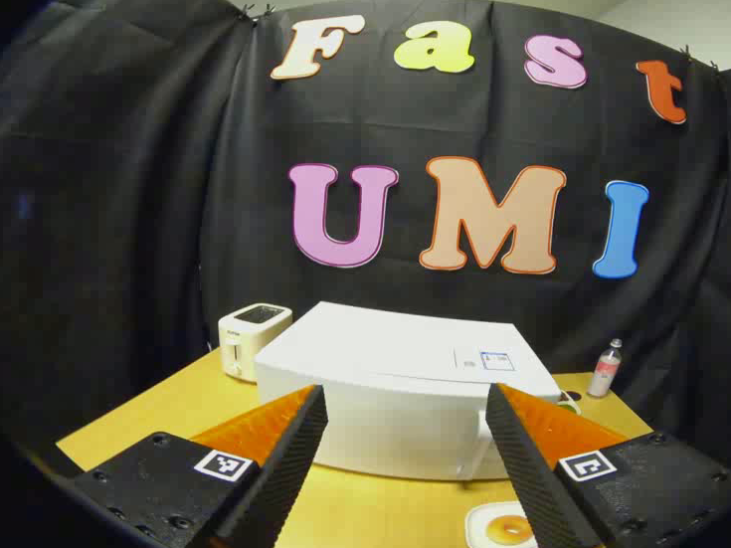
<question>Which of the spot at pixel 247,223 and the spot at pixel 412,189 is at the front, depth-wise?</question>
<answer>The spot at pixel 412,189</answer>
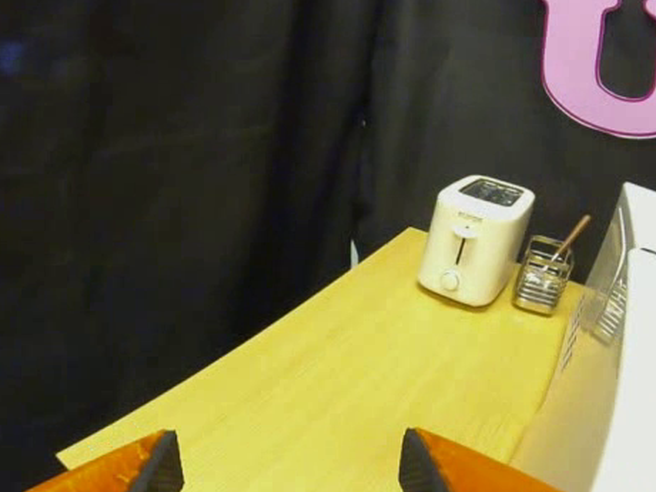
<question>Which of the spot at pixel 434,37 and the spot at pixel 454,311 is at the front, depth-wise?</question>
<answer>The spot at pixel 454,311</answer>
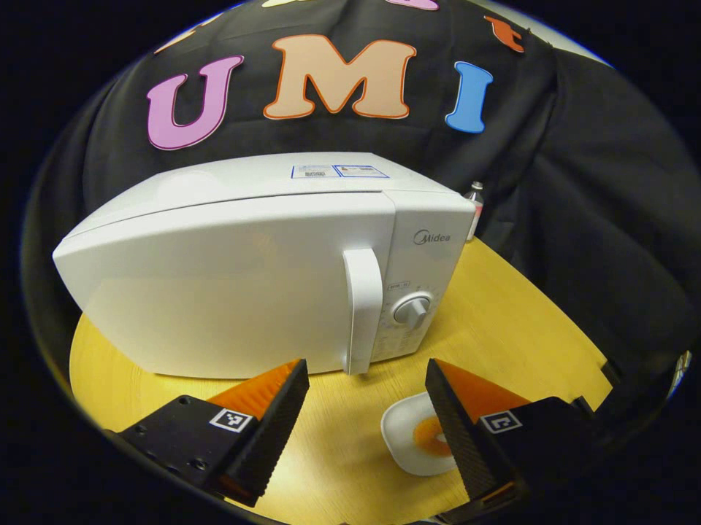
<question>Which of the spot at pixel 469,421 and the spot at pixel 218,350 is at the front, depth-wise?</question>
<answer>The spot at pixel 469,421</answer>
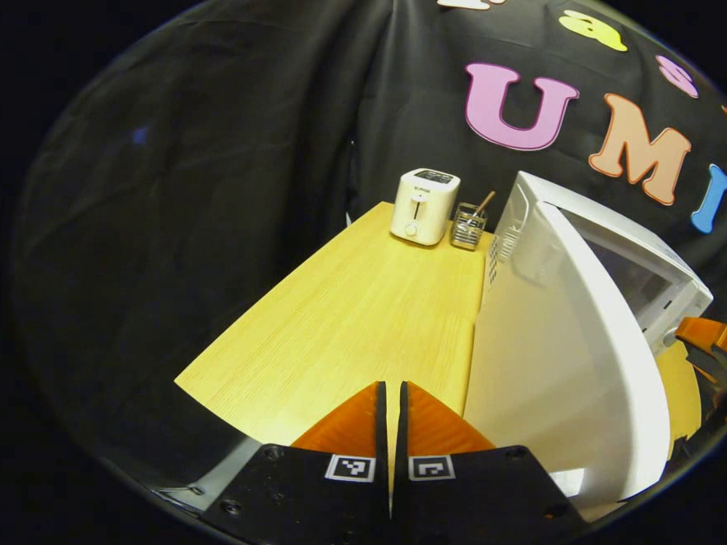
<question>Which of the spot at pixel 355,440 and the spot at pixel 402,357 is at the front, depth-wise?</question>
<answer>The spot at pixel 355,440</answer>
